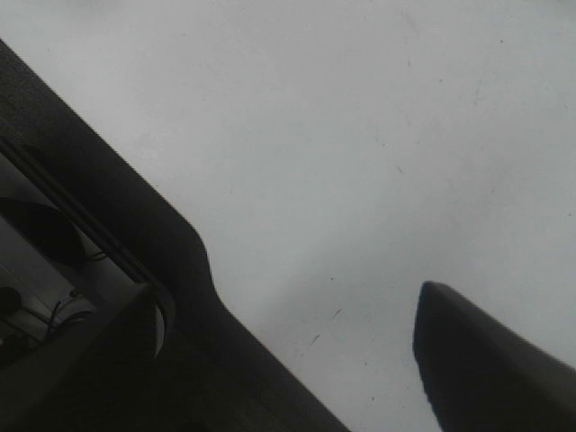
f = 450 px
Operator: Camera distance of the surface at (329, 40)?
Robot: 34.1 centimeters.
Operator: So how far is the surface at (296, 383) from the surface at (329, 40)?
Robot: 25.6 centimeters.
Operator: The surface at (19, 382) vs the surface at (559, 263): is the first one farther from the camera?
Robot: Nope.
